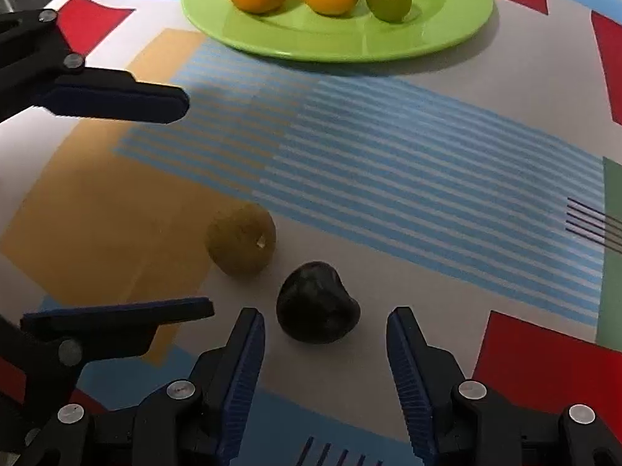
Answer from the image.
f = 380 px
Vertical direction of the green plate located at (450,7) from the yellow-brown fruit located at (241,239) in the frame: up
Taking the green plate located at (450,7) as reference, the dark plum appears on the left side in the photo.
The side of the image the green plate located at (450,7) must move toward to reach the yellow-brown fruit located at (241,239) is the left.
